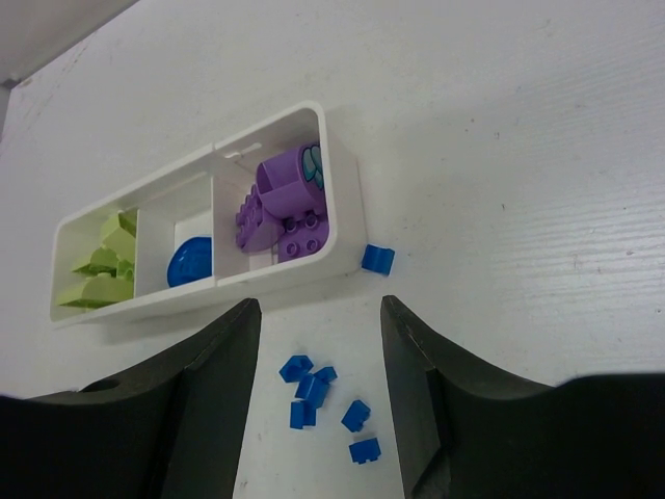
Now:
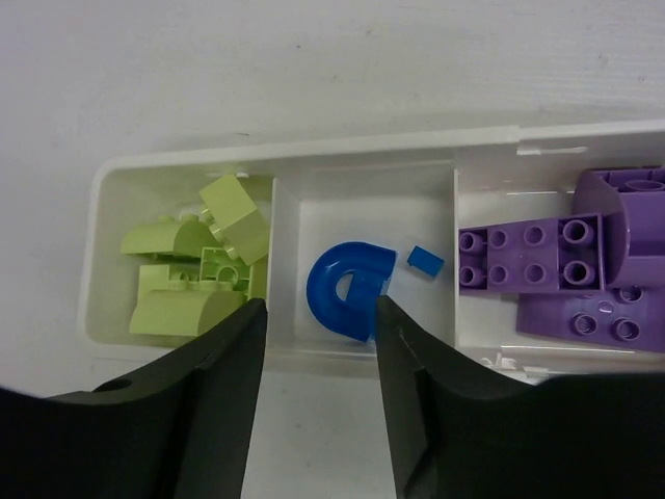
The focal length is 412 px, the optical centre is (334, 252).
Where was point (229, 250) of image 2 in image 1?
[117, 256]
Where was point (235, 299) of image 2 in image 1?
[124, 284]
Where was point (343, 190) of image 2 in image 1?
[183, 209]
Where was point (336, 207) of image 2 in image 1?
[191, 222]
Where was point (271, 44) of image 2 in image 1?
[163, 141]
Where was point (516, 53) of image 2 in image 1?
[278, 102]
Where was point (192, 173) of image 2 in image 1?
[100, 219]
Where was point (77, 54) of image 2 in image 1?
[76, 179]
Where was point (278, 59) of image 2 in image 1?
[167, 148]
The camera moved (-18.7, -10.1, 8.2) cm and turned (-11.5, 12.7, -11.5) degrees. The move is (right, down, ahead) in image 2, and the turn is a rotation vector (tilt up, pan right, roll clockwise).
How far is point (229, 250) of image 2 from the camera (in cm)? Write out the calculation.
Match in image 1: (117, 256)
Lens distortion: small
With the camera's turn undone = (117, 256) rotated by (11.5, -12.7, 11.5) degrees = (-14, 103)
Shift in x = -14 - 229 = -243 px
Pixels from centre = -14 - 334 = -348 px
Depth = (focal length · move right - pixels from centre · move ahead) / shift = (412 · (-18.7) - (-348) · 8.2) / (-243) = (-7704.4 - (-2853.6)) / (-243) = -4850.8 / (-243) = 20.0 cm
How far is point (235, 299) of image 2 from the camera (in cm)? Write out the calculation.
Match in image 1: (124, 284)
Lens distortion: small
With the camera's turn undone = (124, 284) rotated by (11.5, -12.7, 11.5) degrees = (-6, 139)
Shift in x = -6 - 235 = -241 px
Pixels from centre = -6 - 334 = -340 px
Depth = (focal length · move right - pixels from centre · move ahead) / shift = (412 · (-18.7) - (-340) · 8.2) / (-241) = (-7704.4 - (-2788)) / (-241) = -4916.4 / (-241) = 20.4 cm
